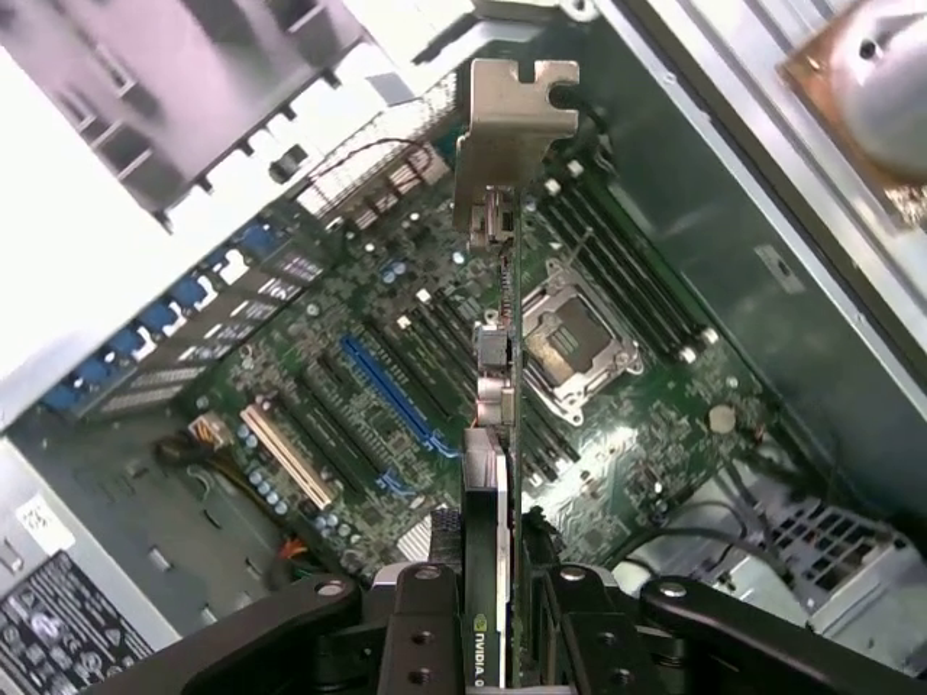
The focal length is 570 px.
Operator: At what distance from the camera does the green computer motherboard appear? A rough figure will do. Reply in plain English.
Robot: Estimated at 39 centimeters.
